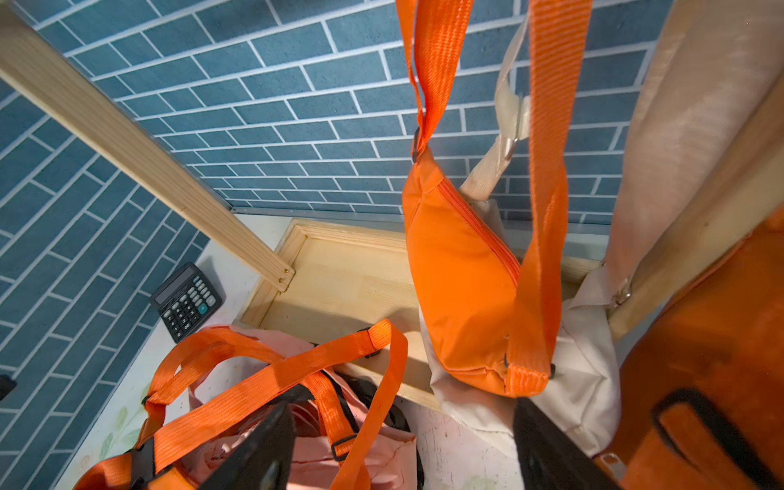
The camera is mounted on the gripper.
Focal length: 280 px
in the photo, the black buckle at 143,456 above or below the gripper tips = Below.
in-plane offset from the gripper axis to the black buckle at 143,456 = Left 28.8 cm, then down 24.2 cm.
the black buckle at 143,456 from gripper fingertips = 39.4 cm.
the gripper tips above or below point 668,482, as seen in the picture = Above.
